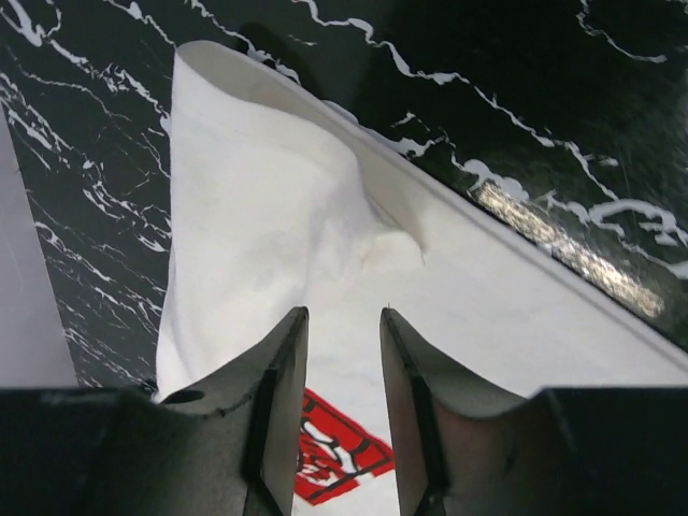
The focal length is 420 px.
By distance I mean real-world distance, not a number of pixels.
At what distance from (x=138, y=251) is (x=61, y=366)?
0.407m

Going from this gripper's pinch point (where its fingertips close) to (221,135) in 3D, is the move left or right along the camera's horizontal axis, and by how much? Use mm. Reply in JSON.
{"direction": "left", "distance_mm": 57}

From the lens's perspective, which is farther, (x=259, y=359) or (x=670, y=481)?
(x=259, y=359)

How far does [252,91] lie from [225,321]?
0.194 m

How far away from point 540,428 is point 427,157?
156mm

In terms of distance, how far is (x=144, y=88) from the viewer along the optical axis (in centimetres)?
22.7

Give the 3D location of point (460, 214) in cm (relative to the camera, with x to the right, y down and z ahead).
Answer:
(5.0, -2.1, 18.6)

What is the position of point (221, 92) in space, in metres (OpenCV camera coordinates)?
(-0.052, -0.070, 0.172)

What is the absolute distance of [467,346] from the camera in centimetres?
23.5

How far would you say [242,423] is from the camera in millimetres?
60

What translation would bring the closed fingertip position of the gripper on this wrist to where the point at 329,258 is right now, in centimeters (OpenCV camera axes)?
(-0.8, -2.1, 6.7)

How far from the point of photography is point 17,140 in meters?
0.318

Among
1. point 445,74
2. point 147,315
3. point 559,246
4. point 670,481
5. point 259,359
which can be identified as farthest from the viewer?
point 147,315

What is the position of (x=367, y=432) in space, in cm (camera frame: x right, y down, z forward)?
(1.5, 14.0, 34.5)

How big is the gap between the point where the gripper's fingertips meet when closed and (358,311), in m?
0.108

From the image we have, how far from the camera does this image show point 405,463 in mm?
94

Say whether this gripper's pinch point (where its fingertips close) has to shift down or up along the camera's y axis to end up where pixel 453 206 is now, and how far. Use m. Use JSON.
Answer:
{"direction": "up", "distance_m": 0.044}

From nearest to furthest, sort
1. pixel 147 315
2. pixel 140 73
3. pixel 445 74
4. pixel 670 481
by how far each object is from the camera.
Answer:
pixel 670 481 < pixel 445 74 < pixel 140 73 < pixel 147 315

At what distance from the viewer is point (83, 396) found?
0.034 meters

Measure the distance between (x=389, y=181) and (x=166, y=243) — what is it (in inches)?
7.76

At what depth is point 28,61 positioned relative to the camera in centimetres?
25.7

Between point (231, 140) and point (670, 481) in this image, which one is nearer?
point (670, 481)

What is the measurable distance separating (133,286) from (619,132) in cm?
37.9

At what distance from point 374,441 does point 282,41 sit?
30.0 cm

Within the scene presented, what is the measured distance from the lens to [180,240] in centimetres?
25.4

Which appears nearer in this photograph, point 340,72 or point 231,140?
point 340,72

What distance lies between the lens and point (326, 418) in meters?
0.362
